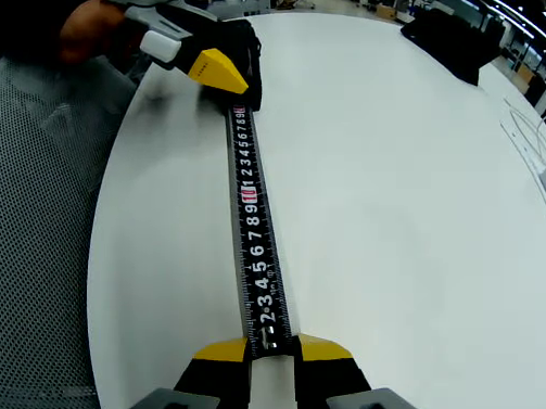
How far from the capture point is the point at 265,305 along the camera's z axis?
116mm

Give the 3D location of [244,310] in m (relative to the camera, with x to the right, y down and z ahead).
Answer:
(-0.015, 0.057, 0.114)

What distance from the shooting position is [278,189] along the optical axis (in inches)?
6.63

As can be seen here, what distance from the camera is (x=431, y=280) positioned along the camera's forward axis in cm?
13.1

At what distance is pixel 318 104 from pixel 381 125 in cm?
6.7

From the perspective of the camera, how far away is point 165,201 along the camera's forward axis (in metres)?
0.167

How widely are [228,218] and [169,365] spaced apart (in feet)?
0.357

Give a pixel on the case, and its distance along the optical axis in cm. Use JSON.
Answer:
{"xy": [235, 55], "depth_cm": 16.3}

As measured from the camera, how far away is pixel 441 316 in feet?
0.385

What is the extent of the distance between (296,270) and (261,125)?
5.26 inches

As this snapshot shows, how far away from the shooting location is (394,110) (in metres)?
0.219

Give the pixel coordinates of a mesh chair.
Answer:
[20, 235]

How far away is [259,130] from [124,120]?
7.00 inches

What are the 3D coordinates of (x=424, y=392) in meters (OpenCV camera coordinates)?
(0.108, 0.124, 0.091)

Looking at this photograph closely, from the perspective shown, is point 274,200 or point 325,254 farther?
point 274,200

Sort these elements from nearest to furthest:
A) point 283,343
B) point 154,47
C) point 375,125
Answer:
point 283,343
point 154,47
point 375,125

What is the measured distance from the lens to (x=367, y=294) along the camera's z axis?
0.130 m

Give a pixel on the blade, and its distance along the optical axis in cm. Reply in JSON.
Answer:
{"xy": [255, 235], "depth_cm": 13.7}

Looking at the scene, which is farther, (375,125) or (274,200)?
(375,125)

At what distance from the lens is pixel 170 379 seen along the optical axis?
0.341ft
